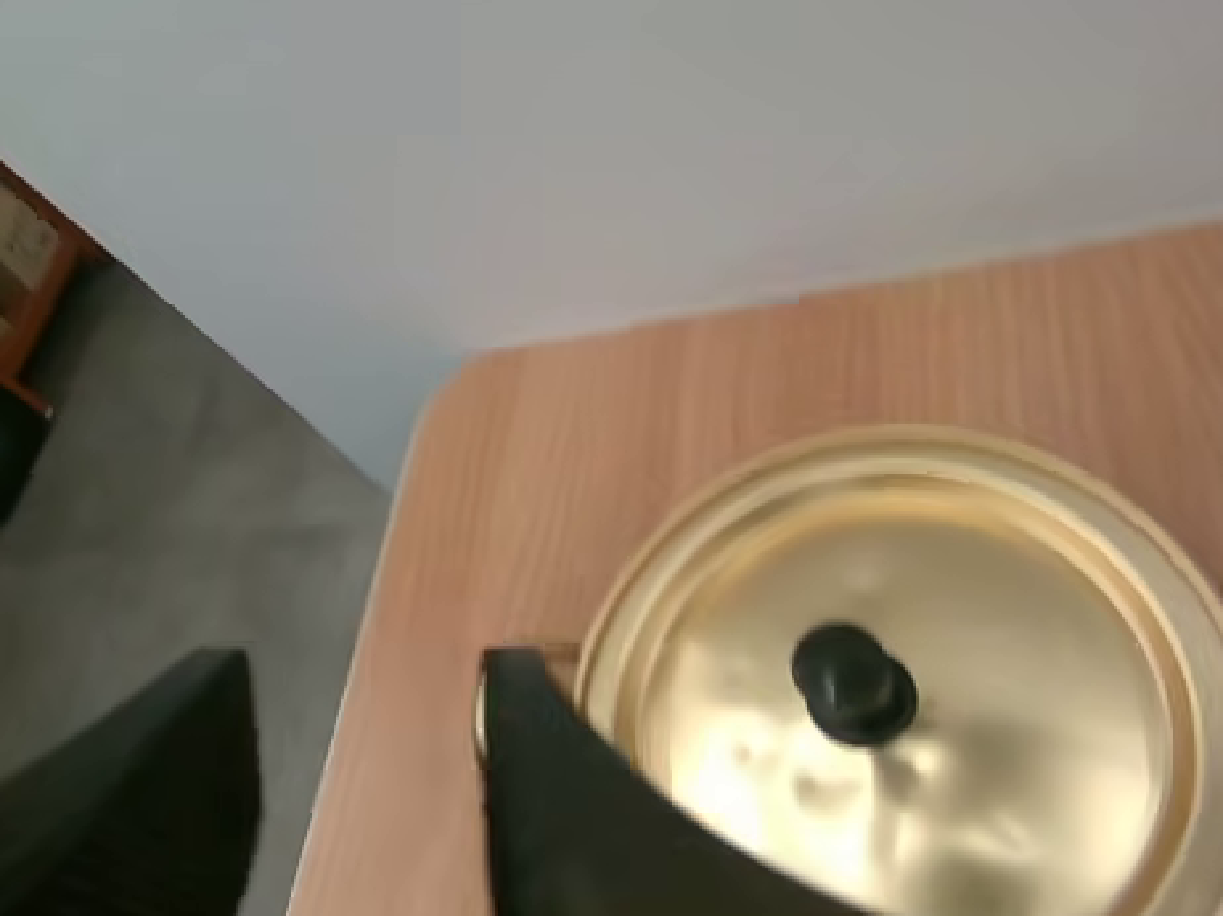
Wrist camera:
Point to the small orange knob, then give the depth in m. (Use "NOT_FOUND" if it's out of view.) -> NOT_FOUND
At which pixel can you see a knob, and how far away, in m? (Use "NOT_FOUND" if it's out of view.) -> (853, 681), 0.25 meters
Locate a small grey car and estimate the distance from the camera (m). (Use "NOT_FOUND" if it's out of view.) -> NOT_FOUND
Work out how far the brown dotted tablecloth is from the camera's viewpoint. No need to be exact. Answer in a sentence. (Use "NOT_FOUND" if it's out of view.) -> NOT_FOUND
